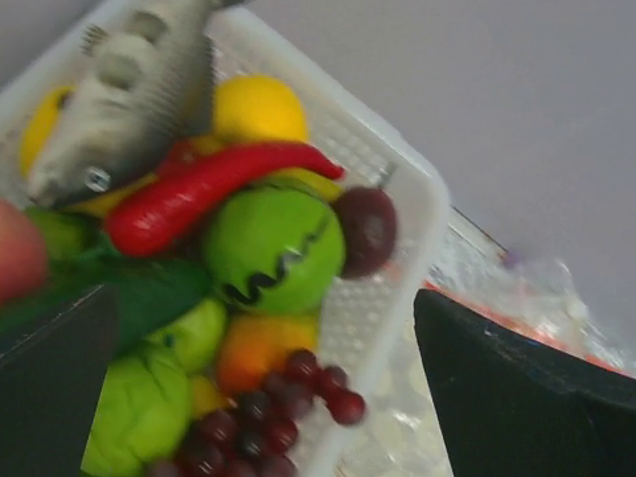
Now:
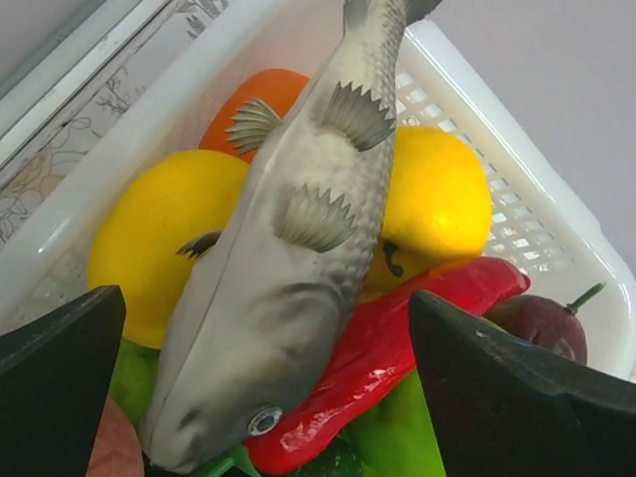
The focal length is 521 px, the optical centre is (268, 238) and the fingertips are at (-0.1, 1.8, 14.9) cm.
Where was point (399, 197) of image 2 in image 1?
[228, 107]
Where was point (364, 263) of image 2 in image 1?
[161, 104]
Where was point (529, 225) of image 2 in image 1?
[346, 137]
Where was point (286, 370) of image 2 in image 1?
[104, 142]
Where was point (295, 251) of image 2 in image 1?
[112, 89]
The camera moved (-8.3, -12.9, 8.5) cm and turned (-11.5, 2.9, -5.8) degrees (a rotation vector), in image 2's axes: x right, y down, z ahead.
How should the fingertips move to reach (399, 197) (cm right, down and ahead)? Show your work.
Same point in image 1: (228, 107)
Lens distortion: small
With the camera's turn undone = (228, 107) rotated by (11.5, -2.9, 5.8) degrees = (217, -18)
Shift in y = -18 - 197 = -215 px
Pixels from centre = -18 - 238 = -256 px
Depth = (focal length * move down - pixels from centre * move ahead) / shift = (521 * (-12.9) - (-256) * 8.5) / (-215) = (-6720.9 - (-2176)) / (-215) = -4544.9 / (-215) = 21.1 cm
Right of the camera = (x - centre x) * depth / focal length = (399 - 268) * 21.1 / 521 = 5.3 cm
Down from the camera = (y - centre y) * depth / focal length = (197 - 238) * 21.1 / 521 = -1.7 cm
From the fingertips = (right, down, depth) - fingertips = (5.3, -1.7, 21.1) - (-0.1, 1.8, 14.9) = (5.4, -3.5, 6.2) cm
Between the fingers? no
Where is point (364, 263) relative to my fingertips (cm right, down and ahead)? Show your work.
Same point in image 1: (161, 104)
Lens distortion: small
With the camera's turn undone = (161, 104) rotated by (11.5, -2.9, 5.8) degrees = (145, -30)
Shift in y = -30 - 263 = -293 px
Pixels from centre = -30 - 238 = -268 px
Depth = (focal length * move down - pixels from centre * move ahead) / shift = (521 * (-12.9) - (-268) * 8.5) / (-293) = (-6720.9 - (-2278)) / (-293) = -4442.9 / (-293) = 15.2 cm
Right of the camera = (x - centre x) * depth / focal length = (364 - 268) * 15.2 / 521 = 2.8 cm
Down from the camera = (y - centre y) * depth / focal length = (263 - 238) * 15.2 / 521 = 0.7 cm
From the fingertips = (right, down, depth) - fingertips = (2.8, 0.7, 15.2) - (-0.1, 1.8, 14.9) = (2.9, -1.1, 0.3) cm
Between the fingers? maybe
